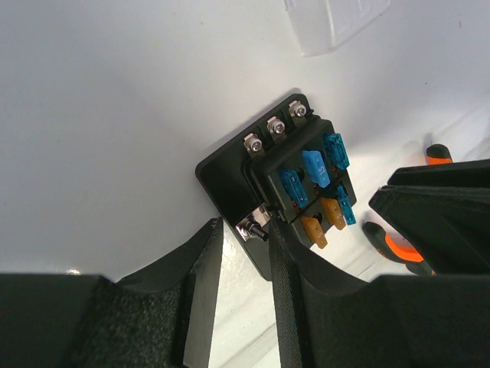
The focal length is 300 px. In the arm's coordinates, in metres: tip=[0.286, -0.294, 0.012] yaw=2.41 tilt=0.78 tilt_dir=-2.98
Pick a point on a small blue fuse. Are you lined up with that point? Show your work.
Small blue fuse: at (292, 183)
Going straight down, the gripper lands at: (230, 219)
Error right in the picture ≈ 0.022 m
Error up in the picture ≈ 0.021 m
Picture right, in the arm's axes = (cos(yaw), sin(yaw)) = (cos(2.41), sin(2.41)) = (-0.744, 0.668)
Picture up, in the arm's axes = (-sin(yaw), cos(yaw)) = (-0.668, -0.744)
Move = error right · picture right + error up · picture up = 0.022 · (-0.744, 0.668) + 0.021 · (-0.668, -0.744) = (-0.030, -0.001) m
New position = tip + move = (0.286, -0.294) + (-0.030, -0.001) = (0.256, -0.295) m
Length of the move = √((-0.030)² + (-0.001)²) = 0.030 m
Lined up (within 0.02 m)? 0.030 ≥ 0.02, so no
